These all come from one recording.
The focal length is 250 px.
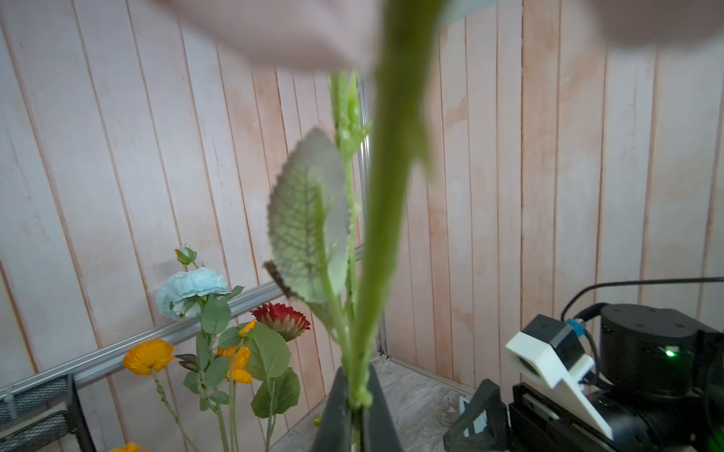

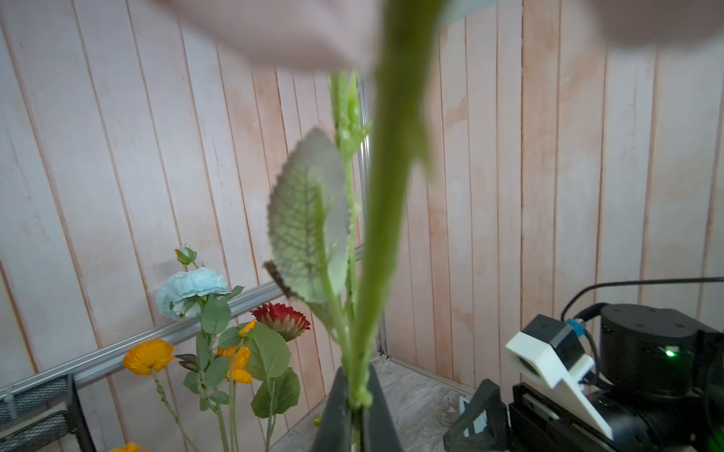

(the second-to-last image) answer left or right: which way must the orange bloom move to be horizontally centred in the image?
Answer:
right
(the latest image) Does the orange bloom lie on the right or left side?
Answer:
left
